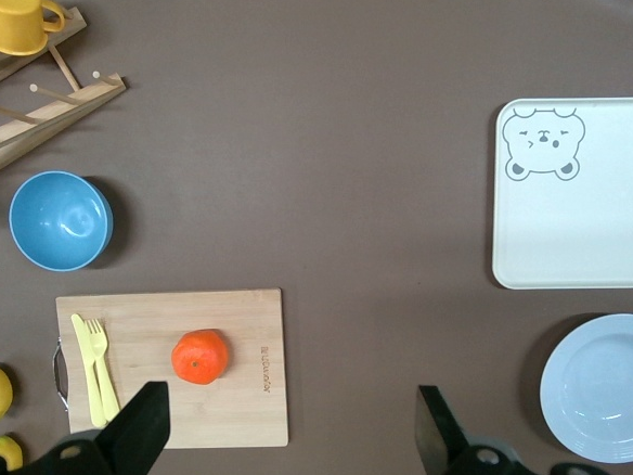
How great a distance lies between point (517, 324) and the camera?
2.006 ft

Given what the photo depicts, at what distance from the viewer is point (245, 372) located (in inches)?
24.13

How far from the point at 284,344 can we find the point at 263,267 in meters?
0.117

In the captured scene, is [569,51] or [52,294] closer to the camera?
[569,51]

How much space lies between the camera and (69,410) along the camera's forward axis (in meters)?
0.626

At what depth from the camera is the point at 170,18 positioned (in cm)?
59.1

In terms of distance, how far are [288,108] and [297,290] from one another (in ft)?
0.848

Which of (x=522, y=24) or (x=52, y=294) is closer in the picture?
(x=522, y=24)

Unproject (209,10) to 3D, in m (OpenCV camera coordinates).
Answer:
(-0.148, -0.315, 0.589)

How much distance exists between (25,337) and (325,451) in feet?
1.596

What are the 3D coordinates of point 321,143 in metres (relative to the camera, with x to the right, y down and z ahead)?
(0.007, -0.132, 0.599)

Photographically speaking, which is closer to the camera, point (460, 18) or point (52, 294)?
point (460, 18)

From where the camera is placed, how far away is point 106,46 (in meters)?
0.596

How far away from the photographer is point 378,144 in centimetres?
59.7

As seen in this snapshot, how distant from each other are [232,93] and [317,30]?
0.146 metres

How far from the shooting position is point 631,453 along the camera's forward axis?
1.988ft

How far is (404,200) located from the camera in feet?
1.975

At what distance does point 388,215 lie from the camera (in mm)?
604

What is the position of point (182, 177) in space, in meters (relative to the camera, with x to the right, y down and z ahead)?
(-0.192, -0.086, 0.607)

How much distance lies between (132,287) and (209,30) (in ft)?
1.259

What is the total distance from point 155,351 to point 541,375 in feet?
1.890
